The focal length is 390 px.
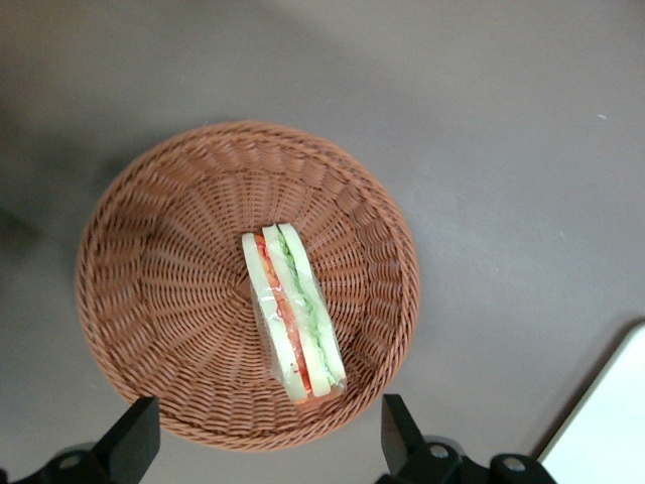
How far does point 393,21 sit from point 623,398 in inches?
18.41

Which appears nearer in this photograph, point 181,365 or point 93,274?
point 93,274

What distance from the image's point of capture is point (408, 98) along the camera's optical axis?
36.9 cm

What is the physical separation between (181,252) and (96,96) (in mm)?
160

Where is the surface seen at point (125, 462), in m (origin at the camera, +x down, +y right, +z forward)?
(0.064, -0.059, 0.115)

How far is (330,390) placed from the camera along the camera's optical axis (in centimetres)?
28.5

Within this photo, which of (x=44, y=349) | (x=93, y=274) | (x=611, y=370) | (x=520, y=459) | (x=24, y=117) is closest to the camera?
(x=520, y=459)

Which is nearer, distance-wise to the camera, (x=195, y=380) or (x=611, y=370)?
(x=195, y=380)

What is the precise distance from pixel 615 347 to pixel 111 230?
0.52 meters

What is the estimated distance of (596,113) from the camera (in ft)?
1.26

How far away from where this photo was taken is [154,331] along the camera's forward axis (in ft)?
1.25

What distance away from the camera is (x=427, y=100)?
371mm

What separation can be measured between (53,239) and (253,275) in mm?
208

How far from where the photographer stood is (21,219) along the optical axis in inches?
14.39

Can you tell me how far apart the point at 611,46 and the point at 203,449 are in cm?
57.6

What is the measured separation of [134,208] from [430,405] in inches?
14.10

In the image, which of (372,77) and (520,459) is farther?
(372,77)

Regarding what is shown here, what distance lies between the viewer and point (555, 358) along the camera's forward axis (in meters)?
0.42

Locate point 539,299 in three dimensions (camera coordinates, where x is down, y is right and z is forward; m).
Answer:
(0.056, 0.227, 0.412)

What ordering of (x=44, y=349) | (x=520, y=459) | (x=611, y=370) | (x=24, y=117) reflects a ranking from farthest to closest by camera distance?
(x=611, y=370) → (x=44, y=349) → (x=24, y=117) → (x=520, y=459)

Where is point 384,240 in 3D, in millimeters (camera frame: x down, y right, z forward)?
(-6, 52, 346)

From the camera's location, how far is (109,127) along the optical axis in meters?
0.36

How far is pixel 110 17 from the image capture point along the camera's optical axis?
13.47 inches
